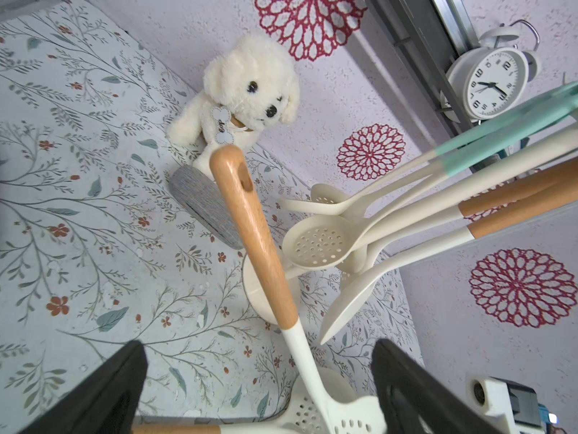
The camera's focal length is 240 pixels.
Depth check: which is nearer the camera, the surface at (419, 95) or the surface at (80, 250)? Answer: surface at (80, 250)
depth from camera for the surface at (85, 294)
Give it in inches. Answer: 9.2
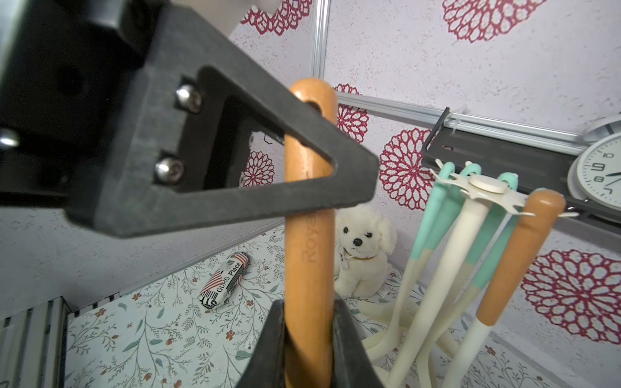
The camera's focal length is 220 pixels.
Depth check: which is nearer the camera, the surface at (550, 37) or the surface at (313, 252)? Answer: surface at (313, 252)
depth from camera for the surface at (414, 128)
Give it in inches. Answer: 22.0
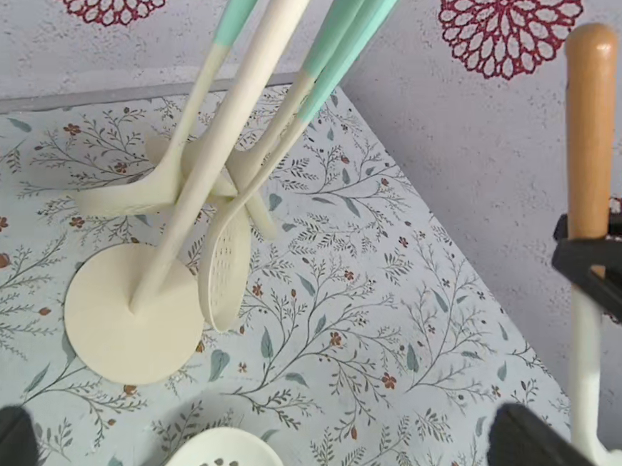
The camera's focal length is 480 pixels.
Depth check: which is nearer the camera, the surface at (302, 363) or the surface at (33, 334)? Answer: surface at (33, 334)
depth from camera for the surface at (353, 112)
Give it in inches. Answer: 32.2
